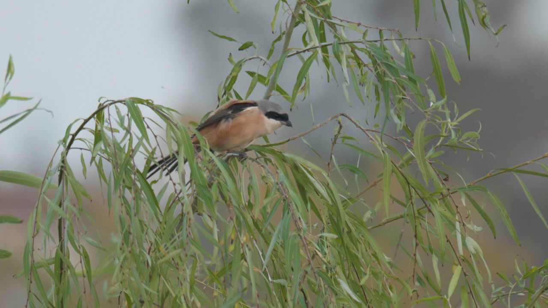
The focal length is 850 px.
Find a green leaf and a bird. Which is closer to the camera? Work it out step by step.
Green leaf: pixel (386, 179), depth ≈ 101.9 cm
Bird: pixel (233, 128), depth ≈ 126.6 cm
Comparison: 101.9 < 126.6
Answer: green leaf
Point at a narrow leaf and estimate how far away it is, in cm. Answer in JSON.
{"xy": [421, 150], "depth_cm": 98.8}
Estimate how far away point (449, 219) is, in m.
1.044
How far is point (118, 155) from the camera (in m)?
0.929
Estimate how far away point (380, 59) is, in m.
1.033
